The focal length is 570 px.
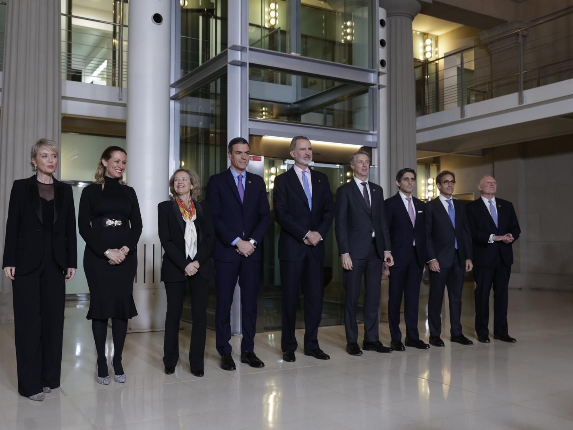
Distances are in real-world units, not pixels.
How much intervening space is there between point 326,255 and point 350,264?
1.90m

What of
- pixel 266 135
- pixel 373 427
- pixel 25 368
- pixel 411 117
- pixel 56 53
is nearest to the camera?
pixel 373 427

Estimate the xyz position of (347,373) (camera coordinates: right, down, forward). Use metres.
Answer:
(0.46, 1.19, 4.28)

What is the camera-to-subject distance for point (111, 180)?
3.92m

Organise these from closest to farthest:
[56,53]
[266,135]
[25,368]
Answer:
[25,368]
[266,135]
[56,53]

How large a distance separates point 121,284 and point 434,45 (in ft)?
43.7

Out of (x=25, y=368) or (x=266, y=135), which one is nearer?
(x=25, y=368)

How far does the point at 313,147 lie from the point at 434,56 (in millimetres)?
9877

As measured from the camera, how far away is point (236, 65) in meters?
6.11

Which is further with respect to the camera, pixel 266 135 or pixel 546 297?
pixel 546 297

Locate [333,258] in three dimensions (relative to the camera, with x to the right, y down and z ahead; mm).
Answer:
(565, 524, 6856)

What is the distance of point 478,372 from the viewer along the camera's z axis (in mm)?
4333

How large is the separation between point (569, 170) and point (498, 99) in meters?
3.59

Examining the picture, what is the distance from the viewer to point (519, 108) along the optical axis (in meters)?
9.33

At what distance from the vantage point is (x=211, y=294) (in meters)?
6.29

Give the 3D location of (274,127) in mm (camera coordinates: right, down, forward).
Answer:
(-134, -965, 6249)

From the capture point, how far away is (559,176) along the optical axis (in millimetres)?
12293

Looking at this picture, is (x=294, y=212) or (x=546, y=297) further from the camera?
(x=546, y=297)

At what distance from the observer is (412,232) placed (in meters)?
5.37

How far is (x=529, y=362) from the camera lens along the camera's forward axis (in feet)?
15.5

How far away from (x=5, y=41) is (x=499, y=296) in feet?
22.5

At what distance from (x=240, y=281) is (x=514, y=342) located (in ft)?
9.74

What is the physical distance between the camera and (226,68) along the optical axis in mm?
6157
